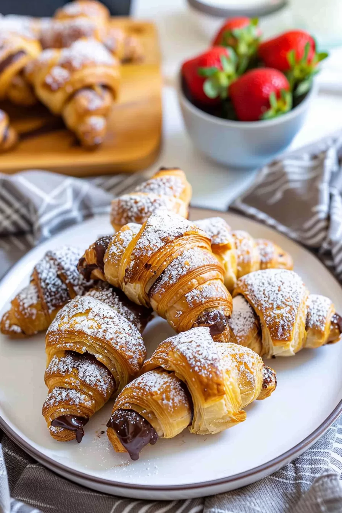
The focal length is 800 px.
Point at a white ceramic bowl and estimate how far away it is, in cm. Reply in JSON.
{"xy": [242, 134], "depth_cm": 69.9}
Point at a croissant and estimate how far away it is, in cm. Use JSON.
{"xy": [189, 390], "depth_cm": 49.5}
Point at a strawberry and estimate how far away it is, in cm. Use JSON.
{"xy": [292, 56], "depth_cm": 70.1}
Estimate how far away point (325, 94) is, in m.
0.857
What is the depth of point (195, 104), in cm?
74.0
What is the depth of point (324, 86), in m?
0.853
